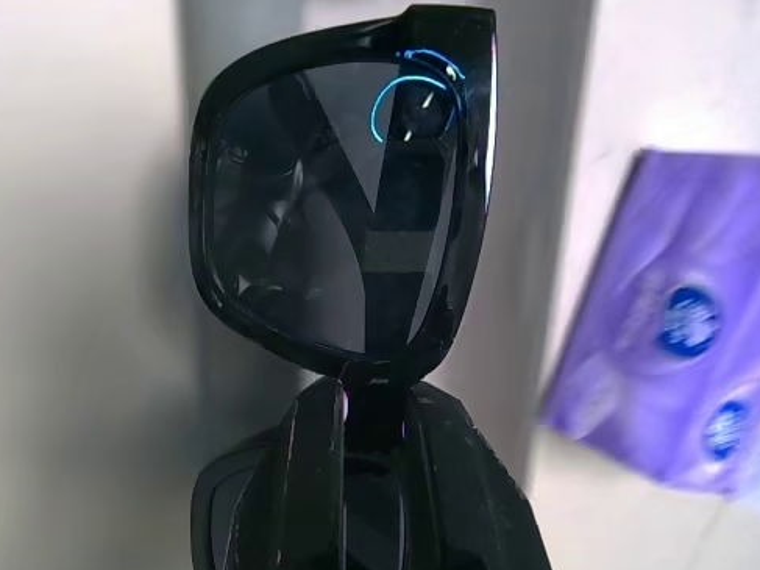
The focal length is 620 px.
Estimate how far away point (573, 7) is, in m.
0.206
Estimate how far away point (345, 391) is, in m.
0.120
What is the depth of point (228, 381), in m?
0.184
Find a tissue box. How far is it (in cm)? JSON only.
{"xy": [692, 341], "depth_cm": 21.6}
